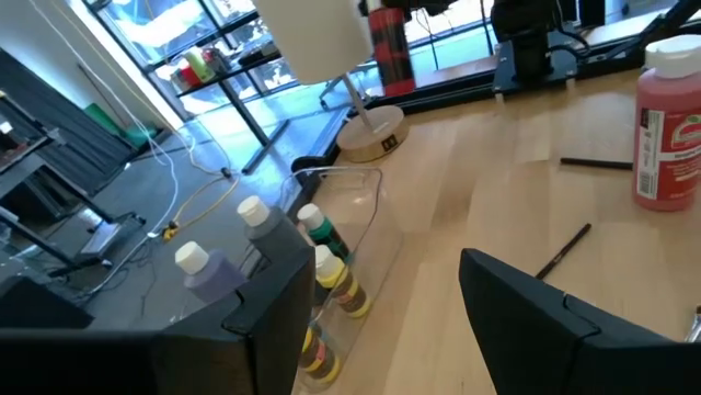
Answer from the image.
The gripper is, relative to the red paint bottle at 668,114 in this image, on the left.
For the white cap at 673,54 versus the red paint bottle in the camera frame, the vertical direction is up.
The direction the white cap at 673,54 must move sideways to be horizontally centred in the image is left.
